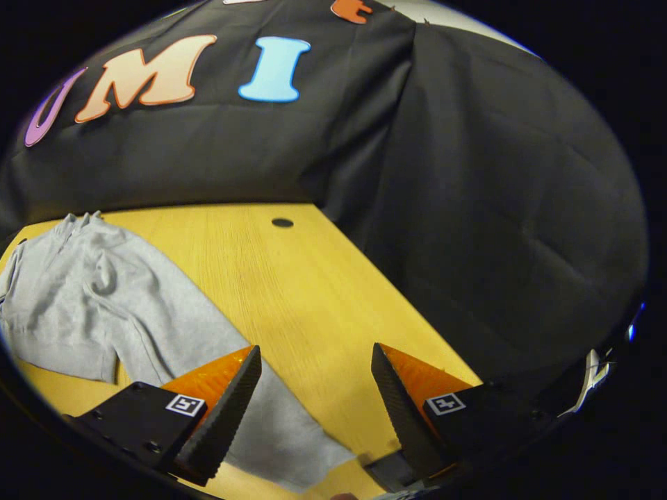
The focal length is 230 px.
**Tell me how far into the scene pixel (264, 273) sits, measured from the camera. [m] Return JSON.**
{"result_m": 0.359}

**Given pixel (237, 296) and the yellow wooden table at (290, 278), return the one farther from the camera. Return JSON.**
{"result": "yellow wooden table at (290, 278)"}

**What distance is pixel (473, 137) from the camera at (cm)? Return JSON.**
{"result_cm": 47.7}

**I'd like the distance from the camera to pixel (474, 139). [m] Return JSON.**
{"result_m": 0.476}

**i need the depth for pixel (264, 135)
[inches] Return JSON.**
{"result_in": 20.0}

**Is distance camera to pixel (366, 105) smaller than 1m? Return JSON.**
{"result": true}

